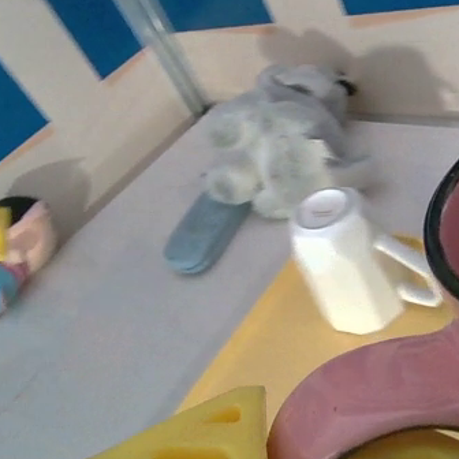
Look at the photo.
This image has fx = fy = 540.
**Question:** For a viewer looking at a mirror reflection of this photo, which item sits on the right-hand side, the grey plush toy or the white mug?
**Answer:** the grey plush toy

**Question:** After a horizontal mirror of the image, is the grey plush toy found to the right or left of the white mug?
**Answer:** right

